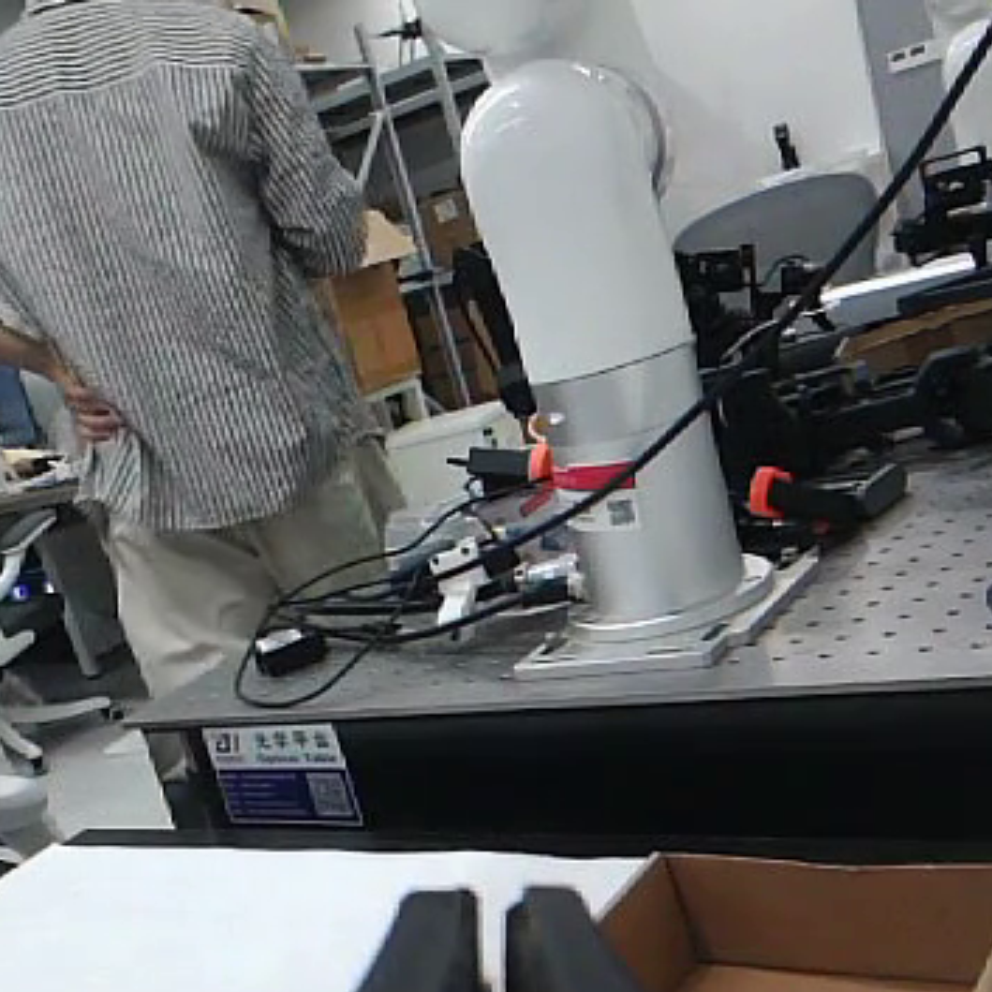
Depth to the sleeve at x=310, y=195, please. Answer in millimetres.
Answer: 1603
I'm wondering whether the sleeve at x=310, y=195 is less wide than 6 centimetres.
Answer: nope
